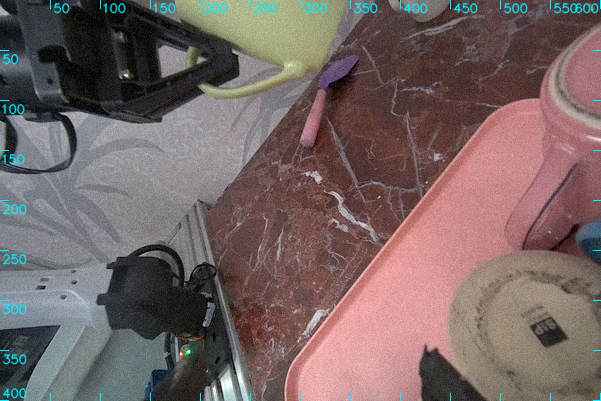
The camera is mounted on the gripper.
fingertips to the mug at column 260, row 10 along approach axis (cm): 15.0
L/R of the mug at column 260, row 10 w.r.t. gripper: left
